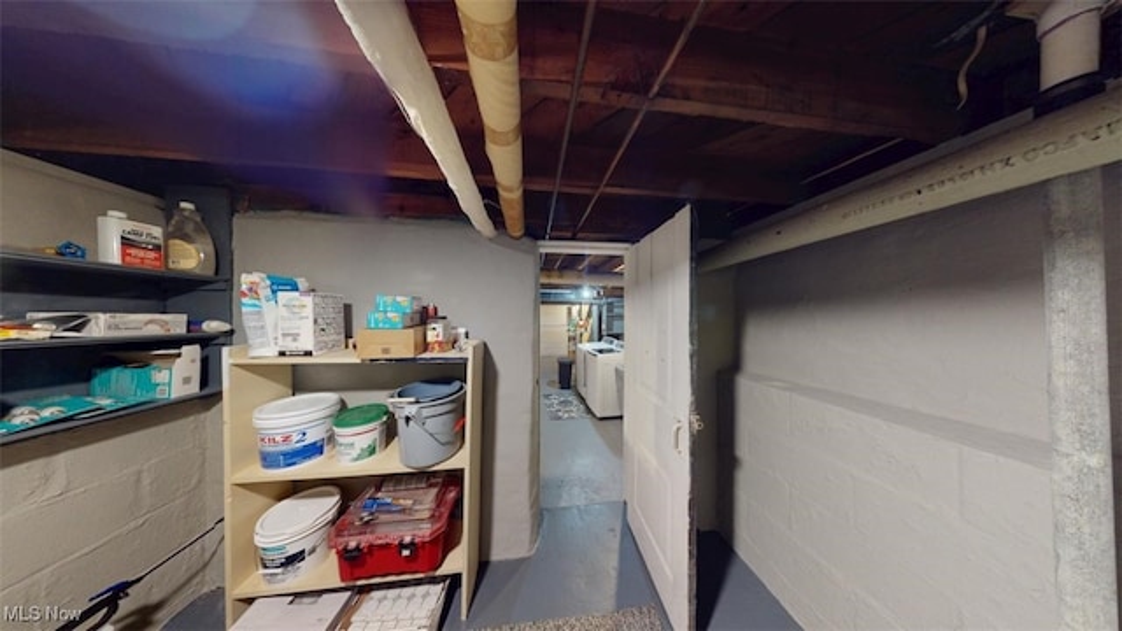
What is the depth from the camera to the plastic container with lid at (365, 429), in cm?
128.8
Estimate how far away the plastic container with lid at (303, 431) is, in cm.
122.3
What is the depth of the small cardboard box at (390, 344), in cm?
121.7
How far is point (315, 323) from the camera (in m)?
1.22
